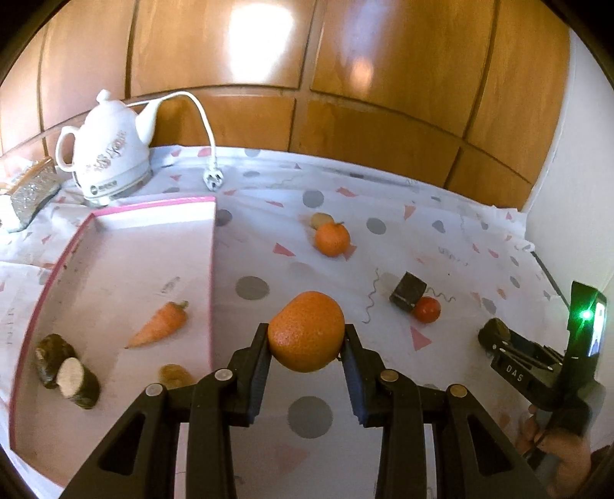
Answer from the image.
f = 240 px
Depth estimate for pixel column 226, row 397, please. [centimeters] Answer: I'd estimate 6.9 cm.
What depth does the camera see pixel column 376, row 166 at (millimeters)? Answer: I'd say 462 mm.
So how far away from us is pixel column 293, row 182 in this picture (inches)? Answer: Depth: 15.0 in.
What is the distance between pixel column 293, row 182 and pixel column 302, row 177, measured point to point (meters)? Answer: Looks like 0.026 m.
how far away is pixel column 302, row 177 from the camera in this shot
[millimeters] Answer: I'd say 396 mm.
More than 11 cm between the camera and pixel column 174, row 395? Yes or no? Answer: no
